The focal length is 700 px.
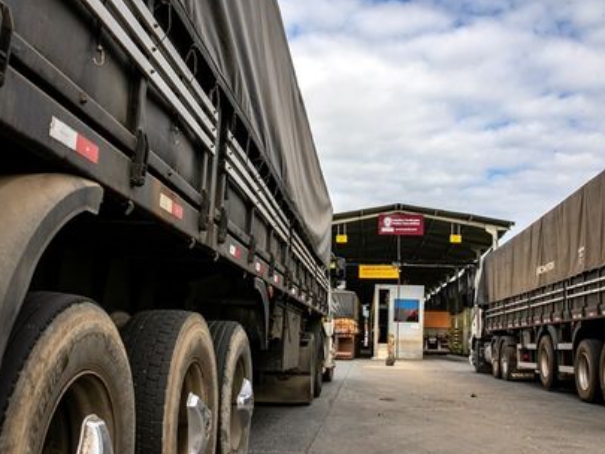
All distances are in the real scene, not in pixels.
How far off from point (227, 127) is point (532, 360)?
1329cm

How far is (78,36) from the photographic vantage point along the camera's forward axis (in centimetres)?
235

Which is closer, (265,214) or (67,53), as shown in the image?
(67,53)

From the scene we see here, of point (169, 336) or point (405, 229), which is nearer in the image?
point (169, 336)

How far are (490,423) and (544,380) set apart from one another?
627 centimetres

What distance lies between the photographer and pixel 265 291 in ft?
18.6

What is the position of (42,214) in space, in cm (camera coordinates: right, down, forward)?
(-75, -4, 200)

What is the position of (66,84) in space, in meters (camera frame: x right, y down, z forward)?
(-0.75, -0.45, 2.22)

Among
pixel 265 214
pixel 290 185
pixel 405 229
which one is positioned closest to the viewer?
pixel 265 214

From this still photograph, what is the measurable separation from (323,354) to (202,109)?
8.84 metres

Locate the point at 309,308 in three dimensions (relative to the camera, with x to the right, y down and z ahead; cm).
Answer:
(10, 108, 930)

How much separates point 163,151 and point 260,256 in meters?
2.31

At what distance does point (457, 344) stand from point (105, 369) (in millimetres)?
32498

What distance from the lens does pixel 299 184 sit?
7.43 meters

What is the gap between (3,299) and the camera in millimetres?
1820

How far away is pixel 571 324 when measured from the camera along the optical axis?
12.9 meters

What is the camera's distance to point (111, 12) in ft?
8.15

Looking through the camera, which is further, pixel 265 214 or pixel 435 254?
pixel 435 254

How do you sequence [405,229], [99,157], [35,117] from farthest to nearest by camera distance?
1. [405,229]
2. [99,157]
3. [35,117]

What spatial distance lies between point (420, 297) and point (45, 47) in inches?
1088

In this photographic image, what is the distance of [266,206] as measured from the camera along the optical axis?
557 centimetres

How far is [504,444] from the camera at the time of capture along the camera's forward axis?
7.11 metres

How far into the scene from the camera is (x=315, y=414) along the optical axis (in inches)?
359
